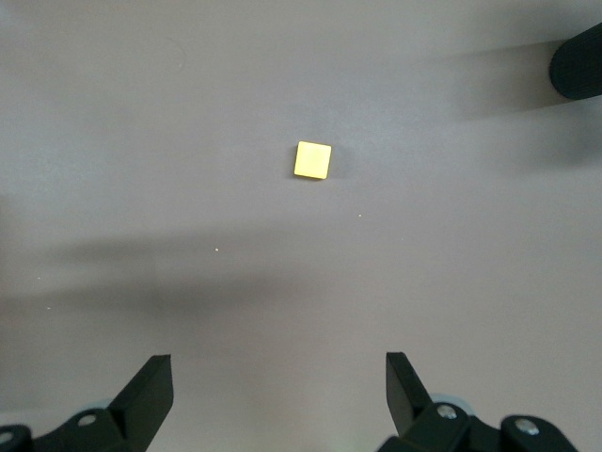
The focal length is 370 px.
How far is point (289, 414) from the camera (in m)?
0.657
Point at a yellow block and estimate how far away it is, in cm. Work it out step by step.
Pixel: (312, 160)
Endpoints: (294, 158), (329, 163)
Size in pixels = sqrt((329 - 294)**2 + (163 - 158)**2) = 35 px
True size ~ 5.1 cm
Depth = focal length * true size / size in pixels = 370 * 5.1 / 35 = 53.9 cm
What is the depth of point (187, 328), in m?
0.634
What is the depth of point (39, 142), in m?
0.588
